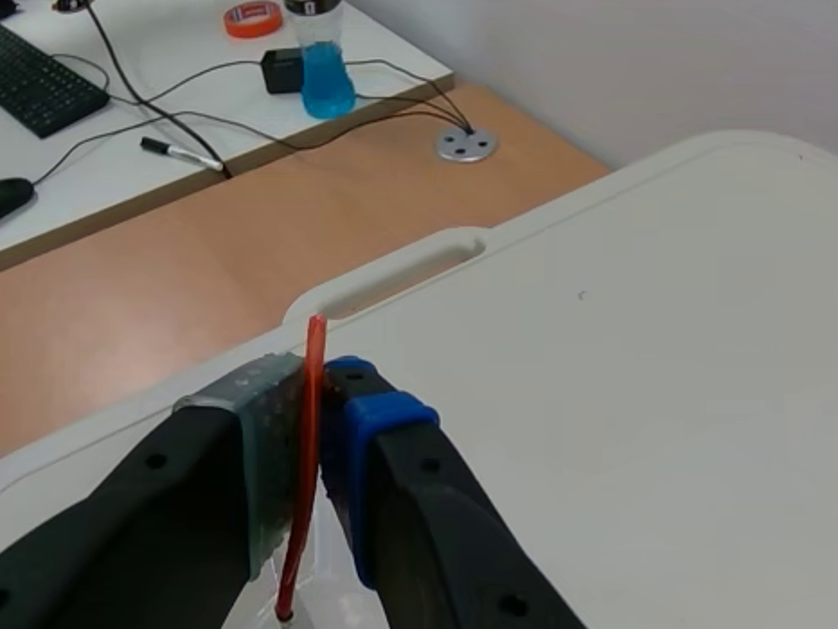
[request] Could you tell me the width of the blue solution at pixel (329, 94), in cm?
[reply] About 5.7 centimeters, judging by the image.
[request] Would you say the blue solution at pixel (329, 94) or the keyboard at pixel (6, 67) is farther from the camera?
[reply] It's the keyboard.
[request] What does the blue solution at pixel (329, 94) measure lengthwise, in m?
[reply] around 0.089 meters
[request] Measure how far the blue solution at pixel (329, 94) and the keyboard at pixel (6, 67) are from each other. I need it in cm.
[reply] roughly 53.9 centimeters
